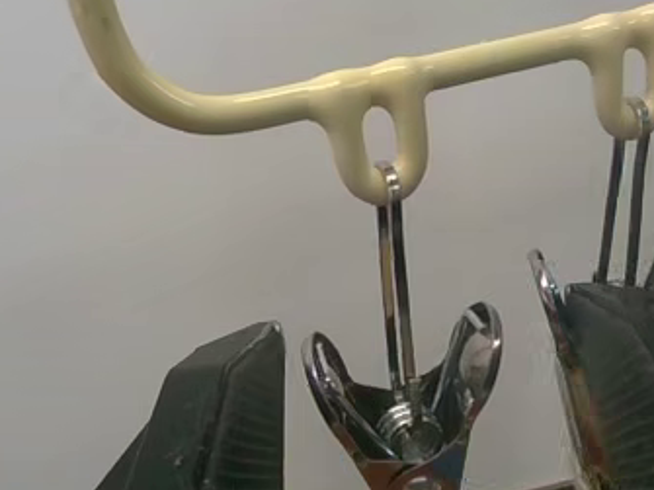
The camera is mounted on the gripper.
Operator: Tell me the distance from the camera to pixel (334, 110). (Unit: cm) A rough figure will do. Leave out the unit.
Robot: 13
Operator: Depth estimate for pixel (590, 366), please. (Unit: cm) A rough figure will do. Leave out the unit.
Robot: 10
Operator: What's the z-distance of pixel (192, 385) from the camera? (Unit: cm) A rough figure will do. Leave out the unit.
Robot: 8
Operator: Need depth of pixel (174, 373) from the camera. (Unit: cm) A rough figure will do. Leave out the unit.
Robot: 9
Operator: depth from camera for pixel (237, 4)
(Unit: cm) A rough figure will do. Leave out the unit.
Robot: 61
Operator: In this picture, how far from the camera is pixel (106, 10)? (Unit: cm) A rough figure will do. Leave out the unit.
Robot: 11
